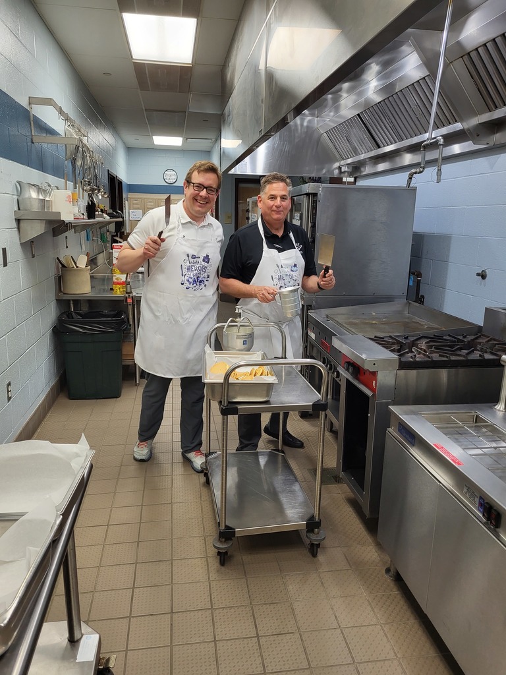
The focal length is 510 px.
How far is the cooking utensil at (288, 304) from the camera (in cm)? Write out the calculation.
Edges: (290, 287), (289, 318)
True size ≈ 18.1 cm
Size in the image = √((290 - 289)² + (318 - 287)²) = 31 px
Depth = focal length · true size / size in the image = 510 · 18.1 / 31 = 297.8 cm
